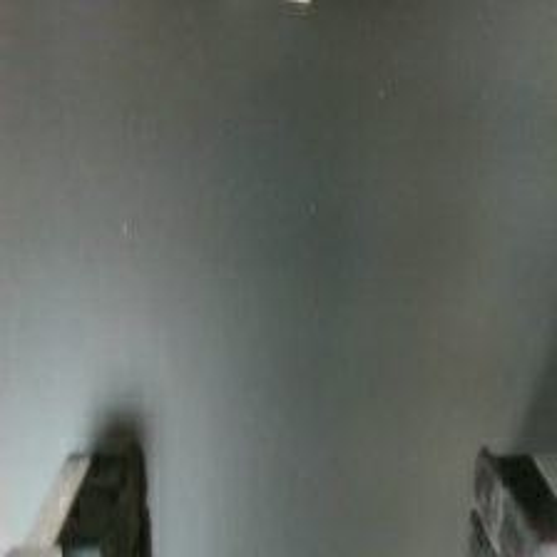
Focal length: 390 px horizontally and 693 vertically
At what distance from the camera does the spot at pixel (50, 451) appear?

It's about 6.2 in away.

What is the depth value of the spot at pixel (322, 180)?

5.4 in.

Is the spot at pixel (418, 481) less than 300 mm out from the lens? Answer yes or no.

Yes

